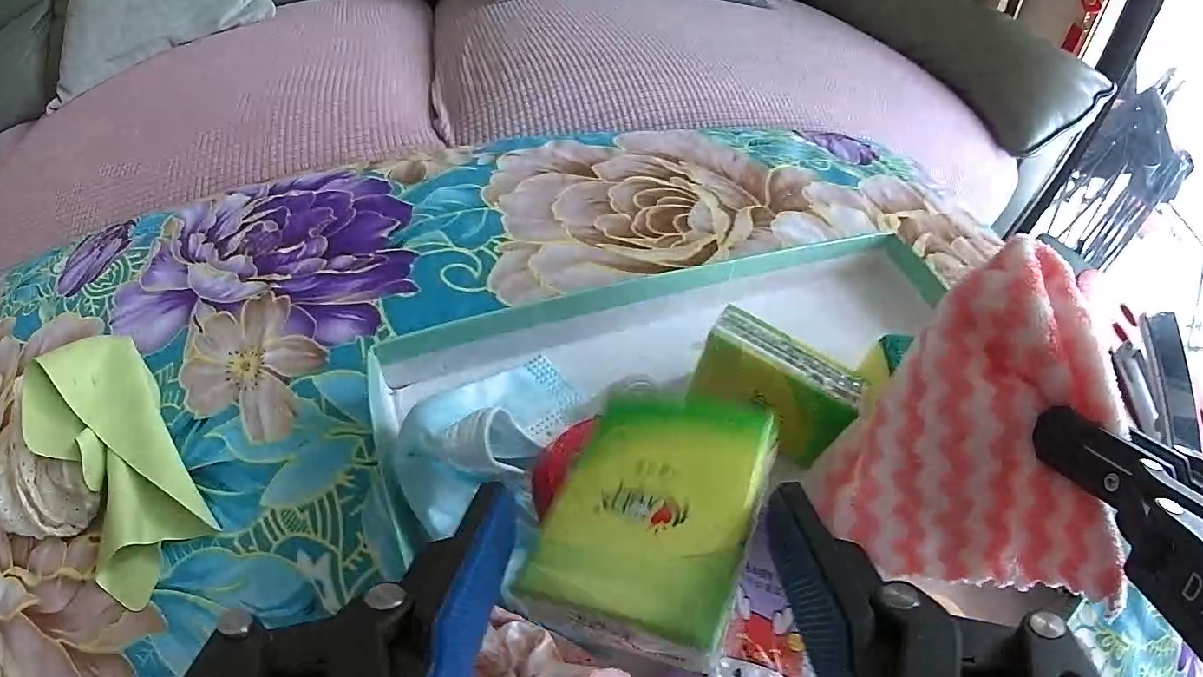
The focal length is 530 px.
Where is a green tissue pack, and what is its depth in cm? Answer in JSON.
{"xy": [637, 561], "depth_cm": 10.1}
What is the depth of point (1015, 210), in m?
0.75
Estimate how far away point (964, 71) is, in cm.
64.0
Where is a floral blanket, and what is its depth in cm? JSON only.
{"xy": [256, 299], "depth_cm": 22.6}
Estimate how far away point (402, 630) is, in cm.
6.9
